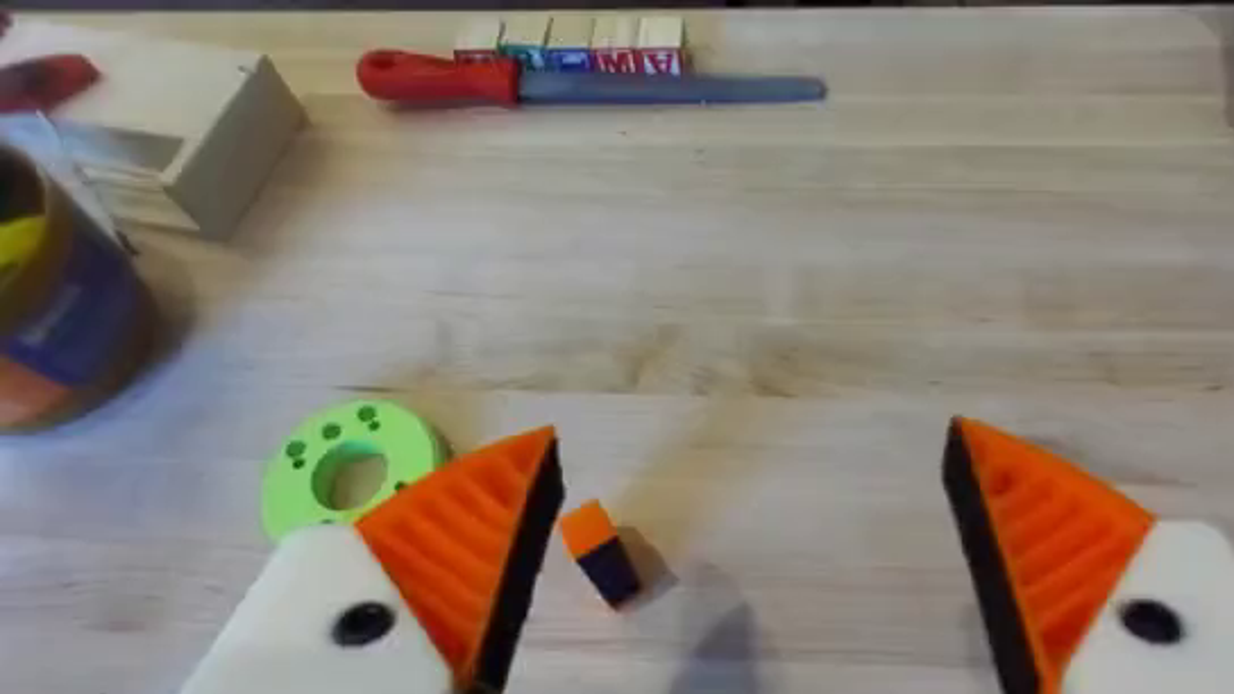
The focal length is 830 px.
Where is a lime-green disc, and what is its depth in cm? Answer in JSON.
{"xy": [343, 463], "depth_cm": 43.1}
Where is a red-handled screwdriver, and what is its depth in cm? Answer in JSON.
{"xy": [588, 82], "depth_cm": 55.1}
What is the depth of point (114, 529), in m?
0.428
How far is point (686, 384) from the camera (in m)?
0.453
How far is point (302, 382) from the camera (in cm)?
46.5
